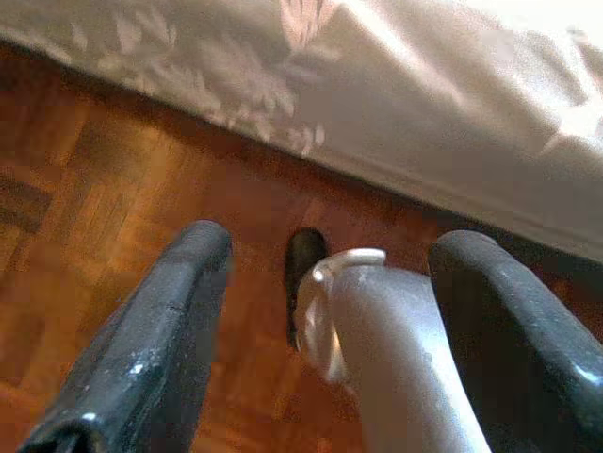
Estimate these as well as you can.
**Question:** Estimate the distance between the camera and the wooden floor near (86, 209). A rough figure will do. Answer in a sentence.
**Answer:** I'd estimate 26 inches.

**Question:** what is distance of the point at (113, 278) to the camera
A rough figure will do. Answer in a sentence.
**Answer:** Its depth is about 26 inches.

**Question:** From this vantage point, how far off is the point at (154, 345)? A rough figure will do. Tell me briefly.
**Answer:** Around 2 inches.

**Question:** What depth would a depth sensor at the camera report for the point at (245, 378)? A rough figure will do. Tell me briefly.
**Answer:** Estimated at 26 inches.

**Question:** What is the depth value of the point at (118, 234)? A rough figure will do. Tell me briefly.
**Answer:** Roughly 26 inches.

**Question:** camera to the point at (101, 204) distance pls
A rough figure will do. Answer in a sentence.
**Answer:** It's roughly 26 inches from the lens.

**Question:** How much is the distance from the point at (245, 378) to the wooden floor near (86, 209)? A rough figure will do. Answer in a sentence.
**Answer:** It comes to 16 inches.

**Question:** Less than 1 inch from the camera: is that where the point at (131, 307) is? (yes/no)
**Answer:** no

